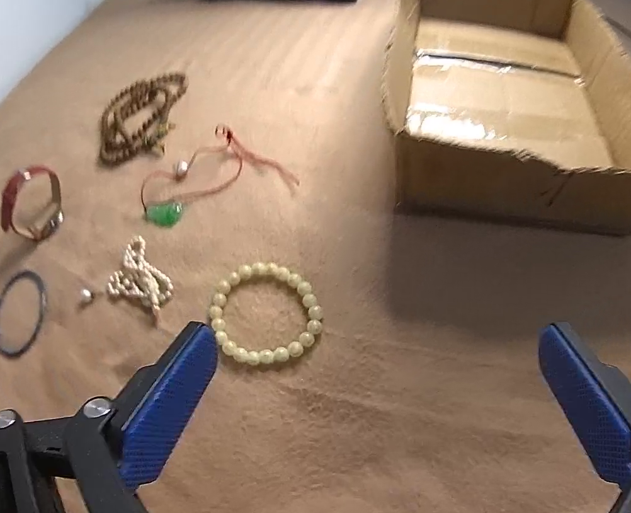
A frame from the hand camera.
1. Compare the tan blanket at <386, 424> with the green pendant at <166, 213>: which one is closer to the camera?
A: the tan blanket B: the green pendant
A
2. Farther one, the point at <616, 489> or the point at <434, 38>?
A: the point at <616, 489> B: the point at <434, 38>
B
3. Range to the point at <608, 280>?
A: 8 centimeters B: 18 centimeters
B
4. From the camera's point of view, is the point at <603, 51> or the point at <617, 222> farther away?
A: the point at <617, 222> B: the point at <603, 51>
B
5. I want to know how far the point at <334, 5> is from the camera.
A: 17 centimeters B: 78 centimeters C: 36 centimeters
C
